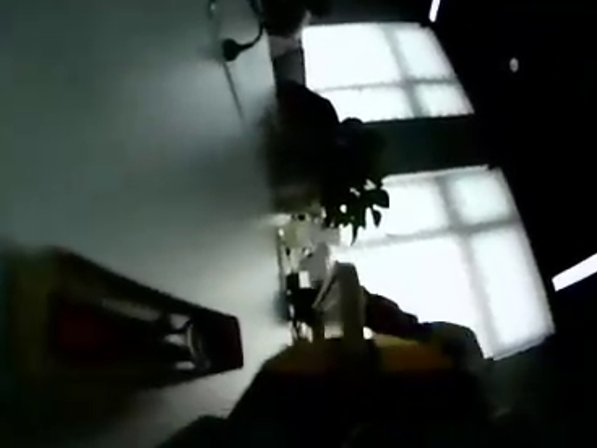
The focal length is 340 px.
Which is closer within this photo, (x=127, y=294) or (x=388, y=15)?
(x=127, y=294)

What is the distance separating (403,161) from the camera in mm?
2849

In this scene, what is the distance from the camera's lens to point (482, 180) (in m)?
2.75

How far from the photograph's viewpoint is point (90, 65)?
13.7 cm

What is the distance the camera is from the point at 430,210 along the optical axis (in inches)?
106.44

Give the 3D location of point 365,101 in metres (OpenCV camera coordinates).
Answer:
(0.646, -1.209, 3.144)

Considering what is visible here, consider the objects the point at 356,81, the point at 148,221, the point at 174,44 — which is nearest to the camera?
the point at 148,221

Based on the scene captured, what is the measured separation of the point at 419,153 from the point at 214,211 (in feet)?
9.28

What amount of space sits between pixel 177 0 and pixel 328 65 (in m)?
3.47

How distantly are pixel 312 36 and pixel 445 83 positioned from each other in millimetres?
1667

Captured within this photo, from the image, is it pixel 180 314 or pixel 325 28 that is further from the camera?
pixel 325 28

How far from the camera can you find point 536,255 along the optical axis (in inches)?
96.16

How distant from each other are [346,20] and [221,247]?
4.22m

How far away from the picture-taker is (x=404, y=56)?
3.37 m

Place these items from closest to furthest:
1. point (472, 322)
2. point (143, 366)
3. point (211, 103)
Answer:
point (143, 366), point (211, 103), point (472, 322)

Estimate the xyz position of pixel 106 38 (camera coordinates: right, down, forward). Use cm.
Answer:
(-11.5, -9.8, 14.9)

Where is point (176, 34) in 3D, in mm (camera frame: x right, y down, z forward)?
(-118, -164, 258)

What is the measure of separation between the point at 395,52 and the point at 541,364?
355.5cm

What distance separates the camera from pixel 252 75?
2.402 ft

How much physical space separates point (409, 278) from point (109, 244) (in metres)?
2.59

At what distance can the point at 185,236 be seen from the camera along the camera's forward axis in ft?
0.89

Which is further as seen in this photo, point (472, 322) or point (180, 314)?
point (472, 322)

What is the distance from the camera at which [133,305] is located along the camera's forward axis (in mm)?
171
